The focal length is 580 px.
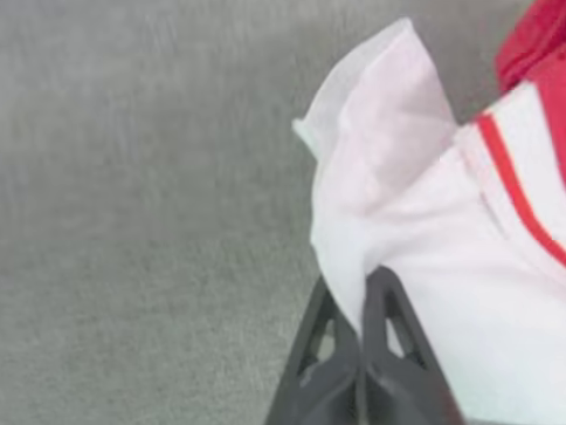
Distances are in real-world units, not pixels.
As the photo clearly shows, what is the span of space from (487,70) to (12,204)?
0.566ft

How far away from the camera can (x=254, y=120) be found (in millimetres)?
205

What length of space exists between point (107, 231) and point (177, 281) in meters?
0.030

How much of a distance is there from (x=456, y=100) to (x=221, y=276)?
102 mm

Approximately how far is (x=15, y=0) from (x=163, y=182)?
3.45 inches

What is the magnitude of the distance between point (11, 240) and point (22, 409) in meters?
0.057

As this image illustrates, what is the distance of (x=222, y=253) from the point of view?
0.203 metres

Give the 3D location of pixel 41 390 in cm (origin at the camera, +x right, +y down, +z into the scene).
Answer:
(-8.1, 6.0, 20.8)

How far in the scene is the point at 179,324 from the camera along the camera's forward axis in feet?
0.668

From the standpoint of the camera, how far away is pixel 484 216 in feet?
0.381

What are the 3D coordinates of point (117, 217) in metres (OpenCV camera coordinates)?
(-0.056, 0.002, 0.208)

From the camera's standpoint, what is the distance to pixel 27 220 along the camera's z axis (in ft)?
0.694

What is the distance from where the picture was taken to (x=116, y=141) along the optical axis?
21.0cm

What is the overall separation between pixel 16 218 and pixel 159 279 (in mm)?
54

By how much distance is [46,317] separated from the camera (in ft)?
0.685

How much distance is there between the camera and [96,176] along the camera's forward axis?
210 millimetres

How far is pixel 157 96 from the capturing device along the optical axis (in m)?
0.210

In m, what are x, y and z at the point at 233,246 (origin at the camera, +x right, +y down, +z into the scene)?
(-0.017, 0.012, 0.203)
